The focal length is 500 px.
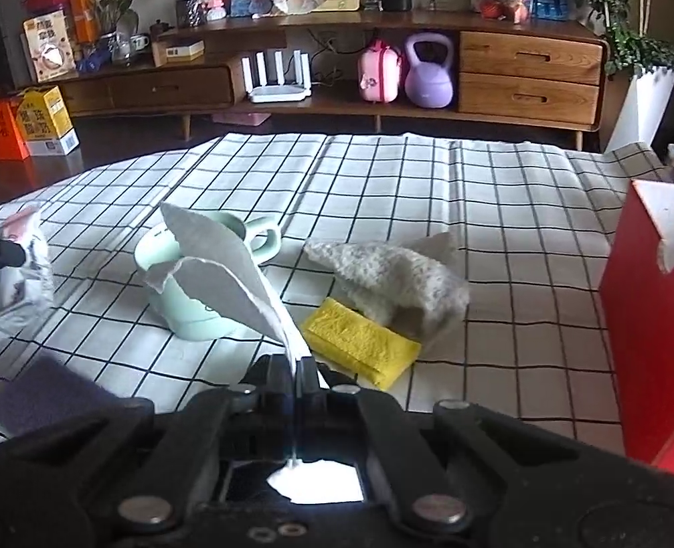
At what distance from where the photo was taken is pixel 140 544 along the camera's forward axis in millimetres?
49

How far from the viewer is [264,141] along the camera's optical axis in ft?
2.233

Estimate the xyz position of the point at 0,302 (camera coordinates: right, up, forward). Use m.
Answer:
(-0.251, -0.025, 0.313)

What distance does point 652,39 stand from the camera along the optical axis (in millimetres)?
1393

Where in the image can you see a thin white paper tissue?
[231, 272]

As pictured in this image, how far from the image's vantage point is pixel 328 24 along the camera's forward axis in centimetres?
157.5

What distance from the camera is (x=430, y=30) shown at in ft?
5.028

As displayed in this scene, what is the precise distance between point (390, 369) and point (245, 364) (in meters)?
0.106

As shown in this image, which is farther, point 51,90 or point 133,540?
point 51,90

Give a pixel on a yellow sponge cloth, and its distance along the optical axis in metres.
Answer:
[359, 339], 0.341 metres

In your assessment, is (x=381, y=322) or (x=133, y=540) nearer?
(x=133, y=540)

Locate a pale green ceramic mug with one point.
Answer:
(185, 309)

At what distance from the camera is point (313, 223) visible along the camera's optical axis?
50.4 centimetres

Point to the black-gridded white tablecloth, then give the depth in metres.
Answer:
(506, 222), 0.487 metres

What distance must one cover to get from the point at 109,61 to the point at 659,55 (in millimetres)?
2197

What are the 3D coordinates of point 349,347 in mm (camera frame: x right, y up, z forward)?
(8, -50, 338)

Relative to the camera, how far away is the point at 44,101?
180.5 cm

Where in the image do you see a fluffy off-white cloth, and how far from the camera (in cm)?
(392, 272), 37.4 cm

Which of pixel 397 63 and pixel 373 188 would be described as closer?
pixel 373 188

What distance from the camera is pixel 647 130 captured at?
1500mm

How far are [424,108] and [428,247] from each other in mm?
1356

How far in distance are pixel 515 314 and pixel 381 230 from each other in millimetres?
162
